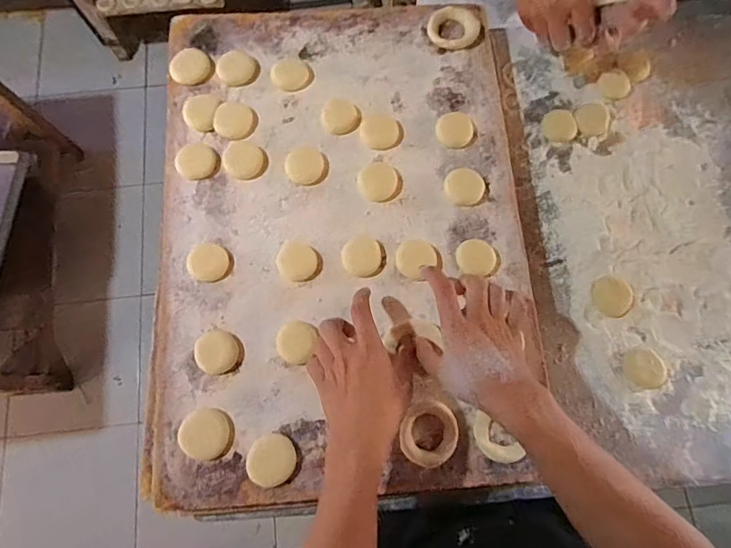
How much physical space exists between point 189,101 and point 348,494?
0.493 m

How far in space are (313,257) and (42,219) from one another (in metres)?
1.312

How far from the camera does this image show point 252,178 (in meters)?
0.562

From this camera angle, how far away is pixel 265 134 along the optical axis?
580 mm

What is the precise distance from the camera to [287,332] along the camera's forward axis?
0.505 metres

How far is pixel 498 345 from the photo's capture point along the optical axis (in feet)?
1.437

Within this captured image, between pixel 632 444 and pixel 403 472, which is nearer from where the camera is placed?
pixel 403 472

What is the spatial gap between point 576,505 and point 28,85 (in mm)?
2542

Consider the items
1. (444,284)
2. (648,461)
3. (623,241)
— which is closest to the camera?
(444,284)

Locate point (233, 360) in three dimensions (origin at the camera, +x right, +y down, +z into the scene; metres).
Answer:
(-0.146, 0.096, 0.507)

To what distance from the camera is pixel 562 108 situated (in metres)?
0.649

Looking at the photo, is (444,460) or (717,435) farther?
(717,435)

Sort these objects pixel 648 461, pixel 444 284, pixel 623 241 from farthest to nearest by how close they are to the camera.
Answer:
pixel 623 241, pixel 648 461, pixel 444 284

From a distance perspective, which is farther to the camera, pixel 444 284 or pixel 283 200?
pixel 283 200

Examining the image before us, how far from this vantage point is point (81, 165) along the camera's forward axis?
1.599m

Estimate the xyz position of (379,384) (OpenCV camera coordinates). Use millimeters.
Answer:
(13, 99, 414)

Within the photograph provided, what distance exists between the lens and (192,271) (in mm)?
529

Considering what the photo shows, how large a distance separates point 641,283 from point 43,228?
5.248 ft

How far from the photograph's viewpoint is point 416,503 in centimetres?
51.8

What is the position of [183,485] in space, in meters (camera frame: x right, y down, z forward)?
(-0.187, 0.218, 0.473)

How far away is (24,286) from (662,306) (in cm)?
159.2

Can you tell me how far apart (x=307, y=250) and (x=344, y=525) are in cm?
28.5

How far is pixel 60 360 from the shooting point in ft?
4.638
